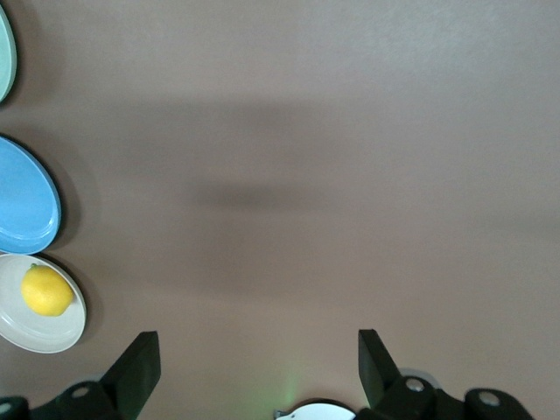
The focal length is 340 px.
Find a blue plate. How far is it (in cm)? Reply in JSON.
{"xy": [30, 201], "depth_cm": 51.8}
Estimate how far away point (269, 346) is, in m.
0.555
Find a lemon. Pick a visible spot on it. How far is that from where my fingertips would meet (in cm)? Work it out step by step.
Where the fingertips would meet: pixel (259, 334), depth ≈ 16.4 cm
Lemon: pixel (47, 293), depth ≈ 53.2 cm
Forward = object depth - fingertip depth = 53.2 - 16.4 = 36.8 cm
Right of the fingertips ≈ -36.1 cm
Down from the fingertips ≈ 7.1 cm
Distance = √(forward² + right² + down²) = √(36.8² + (-36.1)² + 7.1²) = 52.0 cm
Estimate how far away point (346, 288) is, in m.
0.489
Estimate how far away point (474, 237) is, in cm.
42.8
